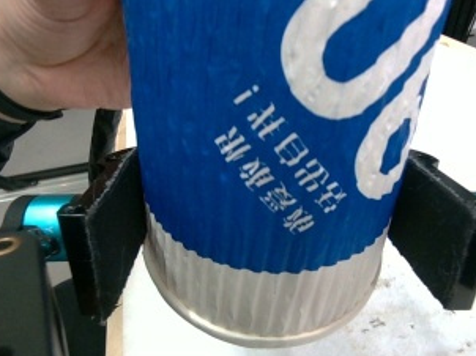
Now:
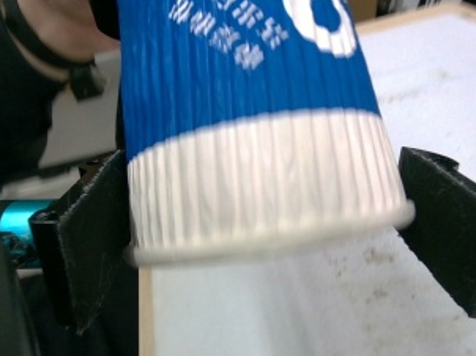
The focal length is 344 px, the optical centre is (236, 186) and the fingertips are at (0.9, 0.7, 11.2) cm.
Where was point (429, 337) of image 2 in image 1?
out of view
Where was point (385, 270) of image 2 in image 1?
[381, 297]
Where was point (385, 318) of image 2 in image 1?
[384, 351]
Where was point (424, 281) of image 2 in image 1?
[424, 309]
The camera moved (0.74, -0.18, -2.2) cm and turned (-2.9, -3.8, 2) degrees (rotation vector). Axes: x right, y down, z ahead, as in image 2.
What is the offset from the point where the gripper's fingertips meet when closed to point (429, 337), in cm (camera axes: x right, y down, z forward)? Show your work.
Same point in image 1: out of view, so can't triangulate
Depth: about 21.2 cm
Right of the camera = (x - centre x) * depth / focal length = (429 - 236) * 21.2 / 344 = 11.9 cm
Down from the camera = (y - centre y) * depth / focal length = (337 - 186) * 21.2 / 344 = 9.3 cm
Offset = (right, down, depth) - fingertips = (11.9, 9.3, 21.2) - (0.9, 0.7, 11.2) = (11.0, 8.6, 10.0) cm
Between the fingers? no
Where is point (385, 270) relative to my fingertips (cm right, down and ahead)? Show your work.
Same point in image 1: (381, 297)
Lens distortion: small
Without the rotation = (381, 297) rotated by (2.9, 3.8, -2) degrees = (410, 276)
Disparity in x = 410 - 385 = 25 px
Pixels from centre = 410 - 236 = 174 px
Depth = (focal length * move right - pixels from centre * move ahead) / disparity = (344 * 0.74 - 174 * (-2.2)) / 25 = (254.56 - (-382.8)) / 25 = 637.36 / 25 = 25.5 cm
Right of the camera = (x - centre x) * depth / focal length = (385 - 236) * 25.5 / 344 = 11.0 cm
Down from the camera = (y - centre y) * depth / focal length = (270 - 186) * 25.5 / 344 = 6.2 cm
Offset = (right, down, depth) - fingertips = (11.0, 6.2, 25.5) - (0.9, 0.7, 11.2) = (10.1, 5.5, 14.3) cm
Between the fingers? no
